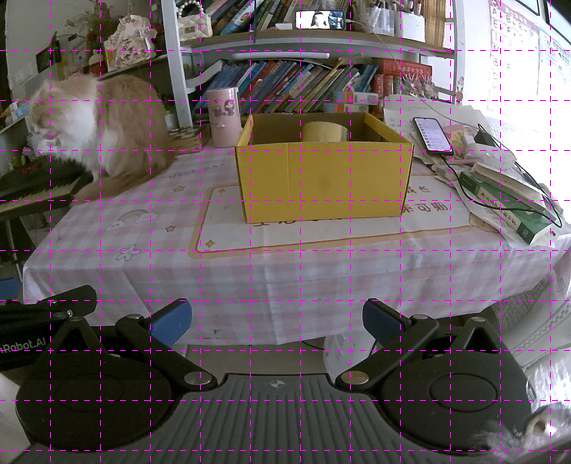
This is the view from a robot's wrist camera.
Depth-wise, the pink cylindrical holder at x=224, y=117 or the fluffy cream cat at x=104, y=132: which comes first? the fluffy cream cat
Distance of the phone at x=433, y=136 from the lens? 56 centimetres
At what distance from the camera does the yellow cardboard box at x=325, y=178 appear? 35 centimetres
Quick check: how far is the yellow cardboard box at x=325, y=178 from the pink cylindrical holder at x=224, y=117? 43 centimetres
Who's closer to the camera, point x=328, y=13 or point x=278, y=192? point x=278, y=192
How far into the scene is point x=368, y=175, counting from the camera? 34 centimetres
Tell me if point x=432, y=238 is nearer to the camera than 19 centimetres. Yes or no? no
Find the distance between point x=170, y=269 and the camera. 33 centimetres
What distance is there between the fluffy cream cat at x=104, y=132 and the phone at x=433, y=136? 78 centimetres
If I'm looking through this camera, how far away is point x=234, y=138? 68 centimetres
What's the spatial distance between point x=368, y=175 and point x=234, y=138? 46 centimetres
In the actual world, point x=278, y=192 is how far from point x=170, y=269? 18 centimetres
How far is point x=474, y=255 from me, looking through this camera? 32 centimetres
